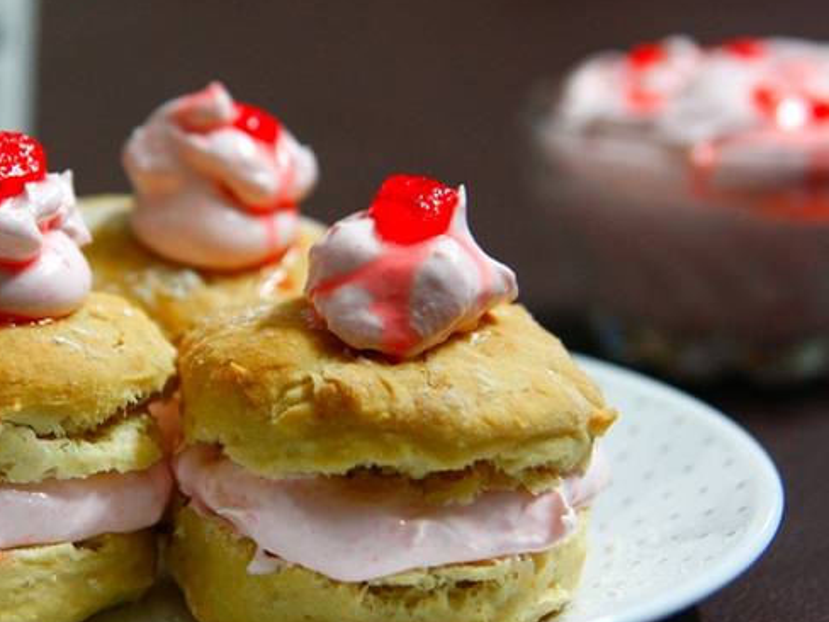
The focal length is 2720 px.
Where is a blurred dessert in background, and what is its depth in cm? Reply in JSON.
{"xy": [204, 211], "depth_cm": 46.7}
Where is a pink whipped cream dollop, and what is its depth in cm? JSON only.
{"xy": [377, 517], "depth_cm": 39.7}
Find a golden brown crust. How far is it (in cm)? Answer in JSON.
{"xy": [389, 401], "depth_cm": 39.5}
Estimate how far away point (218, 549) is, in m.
0.411
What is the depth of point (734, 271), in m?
0.598
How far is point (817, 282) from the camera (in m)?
0.593
